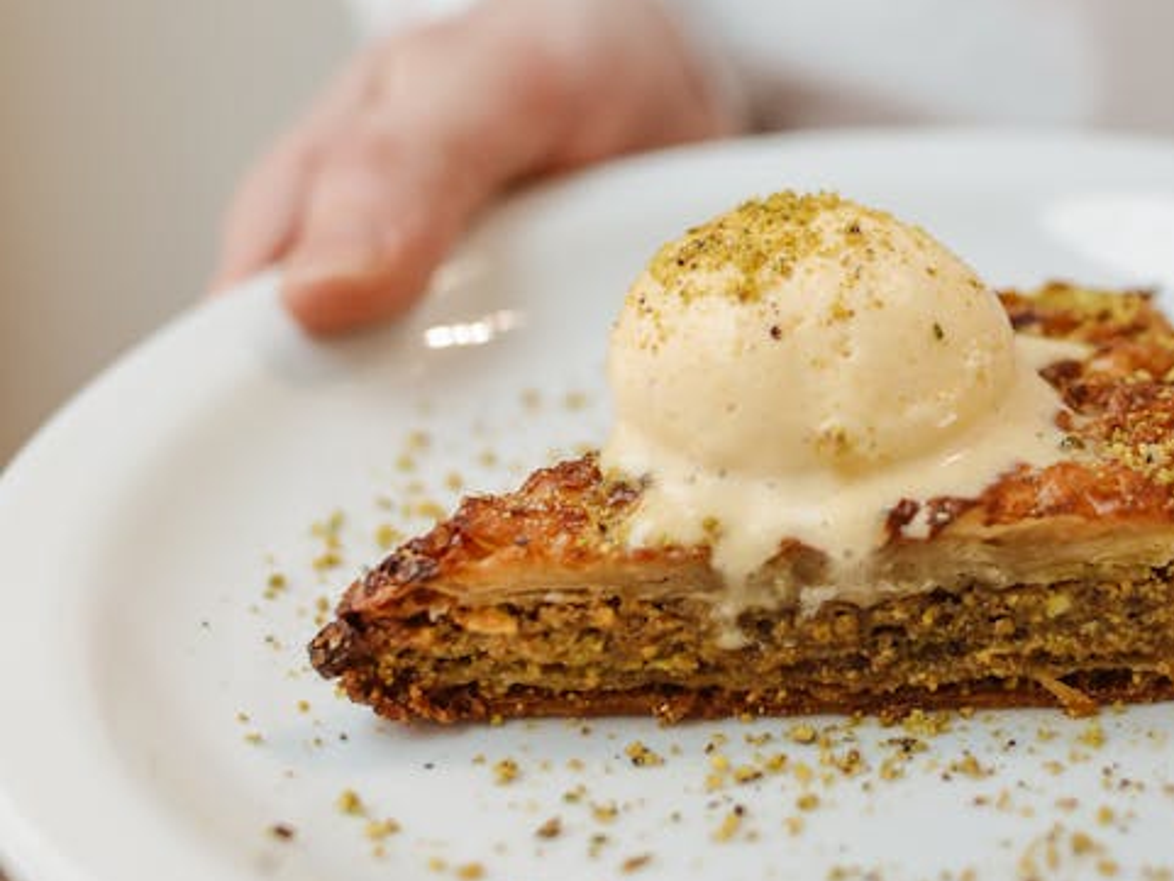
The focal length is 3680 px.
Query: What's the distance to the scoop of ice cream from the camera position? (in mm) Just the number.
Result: 493
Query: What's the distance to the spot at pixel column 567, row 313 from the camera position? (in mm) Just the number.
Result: 572
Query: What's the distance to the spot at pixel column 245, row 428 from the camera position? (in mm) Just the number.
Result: 536
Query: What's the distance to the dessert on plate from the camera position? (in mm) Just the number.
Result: 495
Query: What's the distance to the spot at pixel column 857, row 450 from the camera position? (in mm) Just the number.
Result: 496
